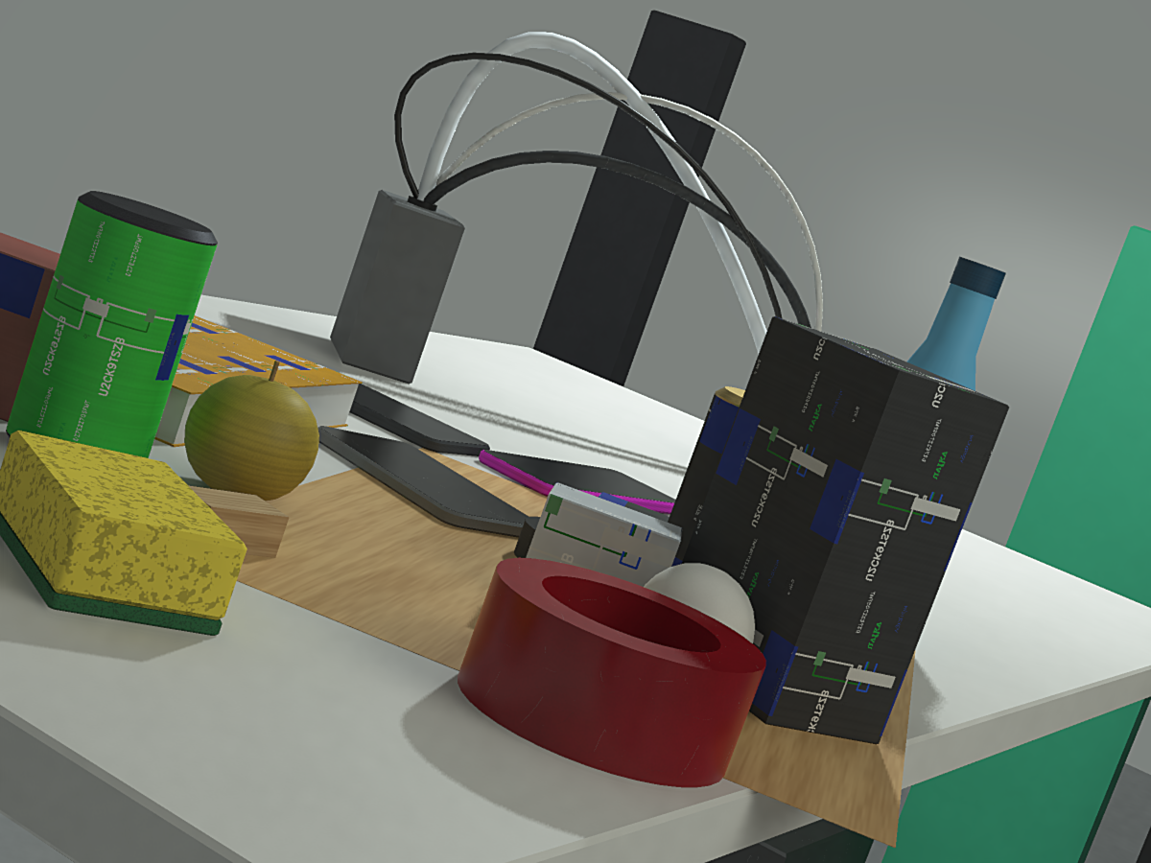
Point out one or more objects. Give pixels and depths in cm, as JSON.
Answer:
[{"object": "box", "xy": [841, 520], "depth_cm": 84.4}]

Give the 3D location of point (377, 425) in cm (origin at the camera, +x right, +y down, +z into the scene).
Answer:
(-13.1, -0.4, 125.8)

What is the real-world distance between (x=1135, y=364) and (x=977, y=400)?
2.22m

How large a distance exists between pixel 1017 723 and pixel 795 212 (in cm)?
61.1

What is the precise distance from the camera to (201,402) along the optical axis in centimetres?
91.1

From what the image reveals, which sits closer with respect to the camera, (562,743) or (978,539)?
(562,743)

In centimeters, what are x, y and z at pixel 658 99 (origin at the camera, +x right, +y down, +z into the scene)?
(6.8, -27.4, 156.8)

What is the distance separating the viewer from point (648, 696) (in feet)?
2.32

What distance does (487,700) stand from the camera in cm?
72.8

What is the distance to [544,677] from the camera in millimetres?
713

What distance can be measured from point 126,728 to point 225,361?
1.799 ft

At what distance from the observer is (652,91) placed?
3.85 m

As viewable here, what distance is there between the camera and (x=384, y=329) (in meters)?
1.48

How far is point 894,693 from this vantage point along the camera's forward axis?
2.910 ft

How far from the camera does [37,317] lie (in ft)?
2.99

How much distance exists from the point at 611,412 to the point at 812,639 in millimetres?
907

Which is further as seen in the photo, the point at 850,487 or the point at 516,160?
the point at 516,160
